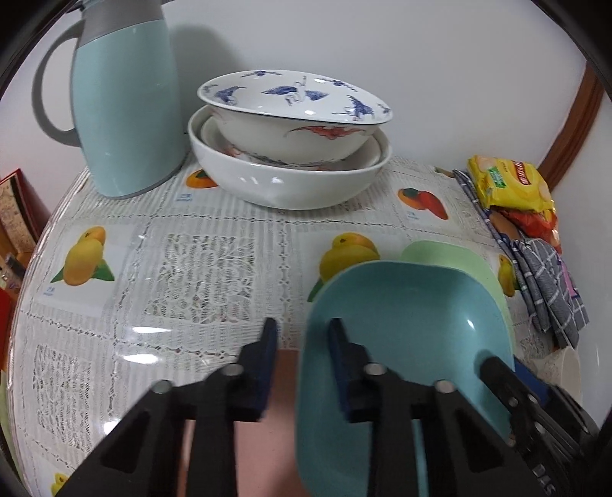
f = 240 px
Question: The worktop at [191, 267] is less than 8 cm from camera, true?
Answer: no

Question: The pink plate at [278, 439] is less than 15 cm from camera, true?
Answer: yes

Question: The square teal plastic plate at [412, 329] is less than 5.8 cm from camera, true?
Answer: no

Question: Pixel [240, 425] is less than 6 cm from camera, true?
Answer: no

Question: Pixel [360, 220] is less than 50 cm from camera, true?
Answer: yes

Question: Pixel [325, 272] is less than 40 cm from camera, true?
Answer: yes

